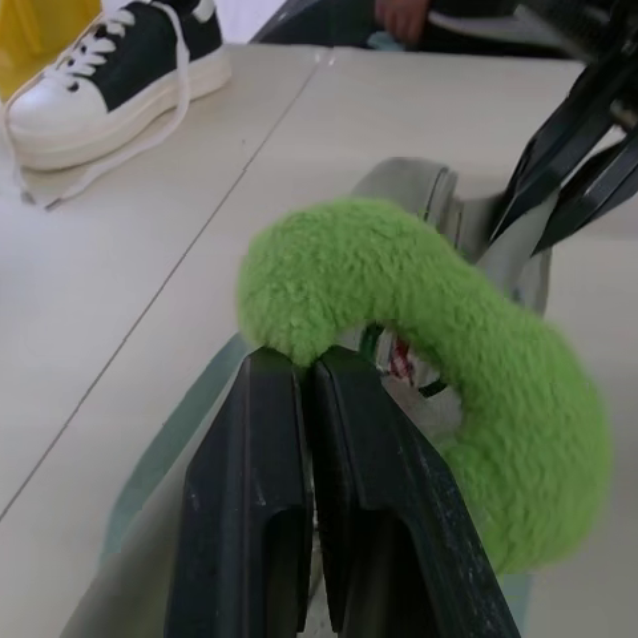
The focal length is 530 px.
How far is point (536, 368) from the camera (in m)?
0.09
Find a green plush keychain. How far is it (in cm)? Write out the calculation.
Location: (423, 334)
Edge pixels: (279, 220), (595, 515)
Apparent size = √((595 − 279)² + (515 − 220)²) = 432 px
True size ≈ 7.4 cm
Depth = focal length × true size / apparent size = 530 × 7.4 / 432 = 9.1 cm
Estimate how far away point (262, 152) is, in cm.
47.9
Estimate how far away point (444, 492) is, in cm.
6.3
